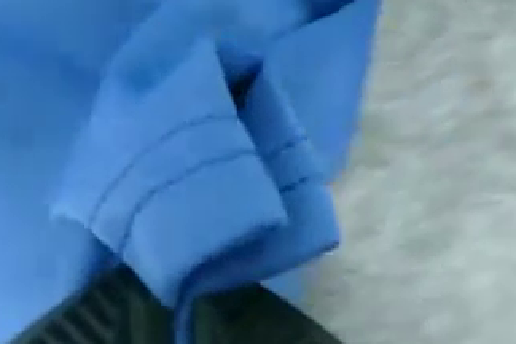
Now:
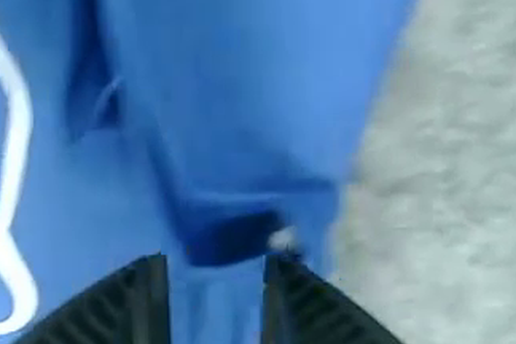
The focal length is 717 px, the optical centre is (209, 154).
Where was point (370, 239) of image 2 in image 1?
out of view
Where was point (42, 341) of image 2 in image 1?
on the gripper
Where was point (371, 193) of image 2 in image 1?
out of view
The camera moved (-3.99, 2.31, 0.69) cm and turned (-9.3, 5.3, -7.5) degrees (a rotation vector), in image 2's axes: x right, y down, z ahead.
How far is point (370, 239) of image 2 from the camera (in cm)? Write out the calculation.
Match in image 1: out of view, so can't triangulate
Depth ≈ 17.9 cm
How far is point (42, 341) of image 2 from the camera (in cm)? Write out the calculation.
Match in image 1: it moves with the camera, so can't triangulate
Depth ≈ 10.5 cm
